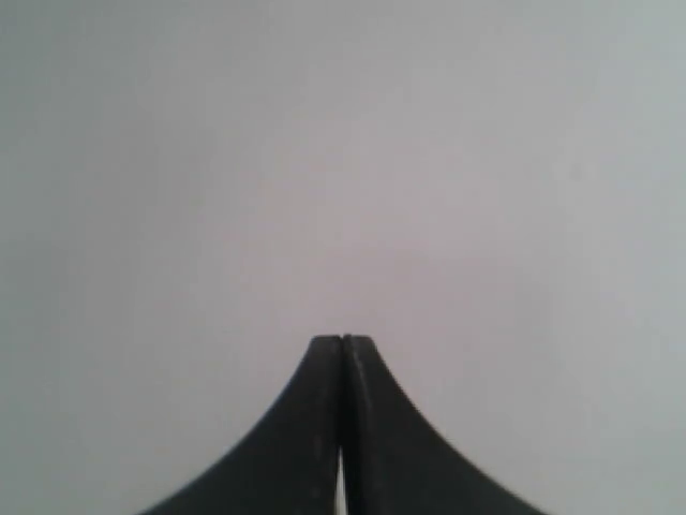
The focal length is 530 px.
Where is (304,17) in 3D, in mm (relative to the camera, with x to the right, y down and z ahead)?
(-32, -189, 467)

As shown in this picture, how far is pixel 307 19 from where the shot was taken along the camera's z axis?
46.7 cm

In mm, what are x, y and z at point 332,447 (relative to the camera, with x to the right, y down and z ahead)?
(-1, 31, 78)

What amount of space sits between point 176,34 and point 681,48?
431 mm

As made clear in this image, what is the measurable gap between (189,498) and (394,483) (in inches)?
0.95

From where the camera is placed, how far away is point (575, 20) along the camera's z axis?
1.500ft

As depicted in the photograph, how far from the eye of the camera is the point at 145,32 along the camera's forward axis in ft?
1.534

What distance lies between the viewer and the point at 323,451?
0.073 m

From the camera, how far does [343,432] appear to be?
102 millimetres

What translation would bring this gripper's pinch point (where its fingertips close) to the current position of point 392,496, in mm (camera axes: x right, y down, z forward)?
(4, -2, -59)

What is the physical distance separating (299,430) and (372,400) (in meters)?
0.014

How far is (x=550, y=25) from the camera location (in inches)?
18.05

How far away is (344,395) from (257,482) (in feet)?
0.114

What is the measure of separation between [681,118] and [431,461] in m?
0.471

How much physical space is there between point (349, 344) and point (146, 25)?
448 mm

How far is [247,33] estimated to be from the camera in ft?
1.526

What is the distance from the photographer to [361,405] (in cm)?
8.6

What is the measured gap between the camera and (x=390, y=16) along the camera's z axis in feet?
1.522

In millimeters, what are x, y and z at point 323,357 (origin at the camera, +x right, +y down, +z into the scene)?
(-3, 24, 102)
